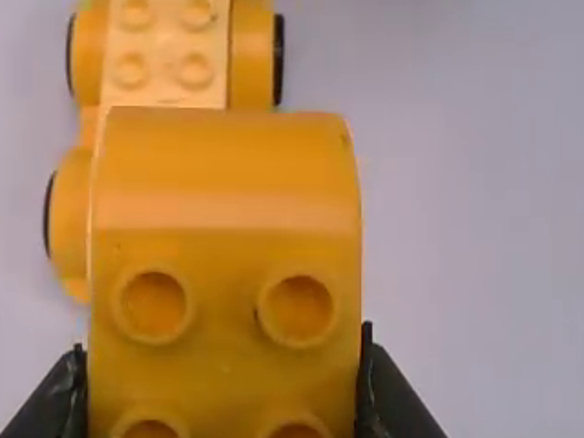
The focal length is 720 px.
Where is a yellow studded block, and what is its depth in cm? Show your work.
Pixel: (225, 210)
Edge pixels: (90, 336), (358, 340)
Span in the image = √((358 − 90)² + (340 − 336)²) = 268 px
Real span ≈ 3.1 cm
Depth = focal length × real span / span in the image = 720 × 3.1 / 268 = 8.3 cm
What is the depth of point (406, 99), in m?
0.21
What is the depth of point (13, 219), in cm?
20.9
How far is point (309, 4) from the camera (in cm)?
22.7
